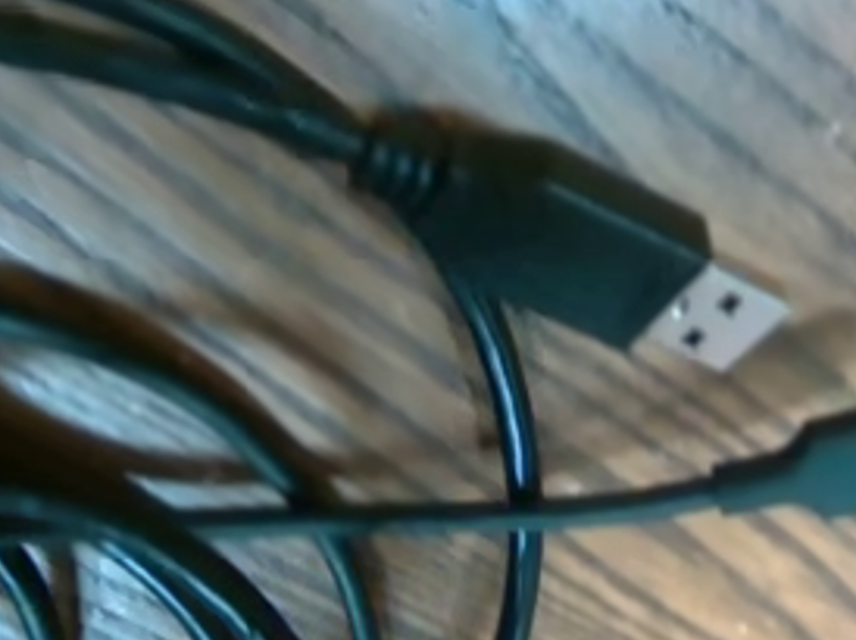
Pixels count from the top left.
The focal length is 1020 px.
**Before the grasp: does the black USB plug at (542, 229) fit within a 4.6 cm grip aperture?**
Yes

